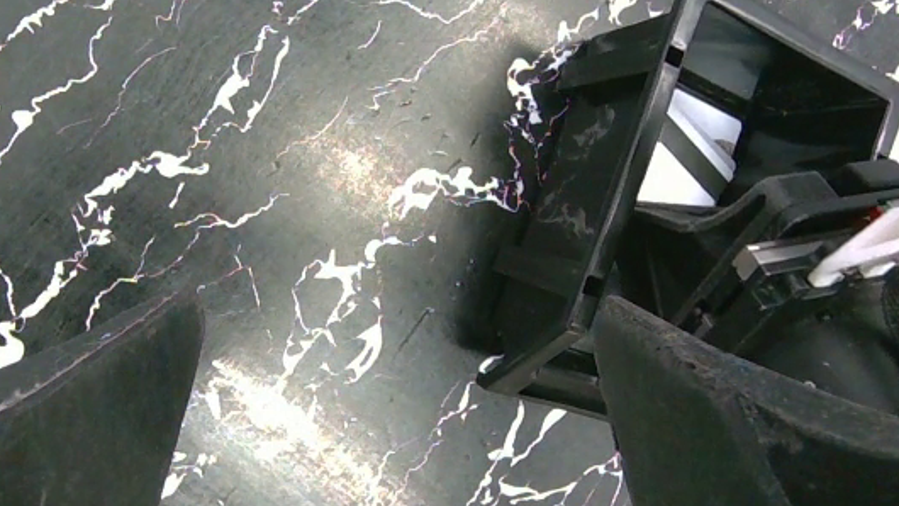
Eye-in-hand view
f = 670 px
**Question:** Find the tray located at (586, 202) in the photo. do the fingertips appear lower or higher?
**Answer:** lower

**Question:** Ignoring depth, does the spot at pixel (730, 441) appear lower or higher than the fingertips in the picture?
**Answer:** lower

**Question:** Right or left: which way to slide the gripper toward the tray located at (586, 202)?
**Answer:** right

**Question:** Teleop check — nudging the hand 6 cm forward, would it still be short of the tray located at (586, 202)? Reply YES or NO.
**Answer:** YES

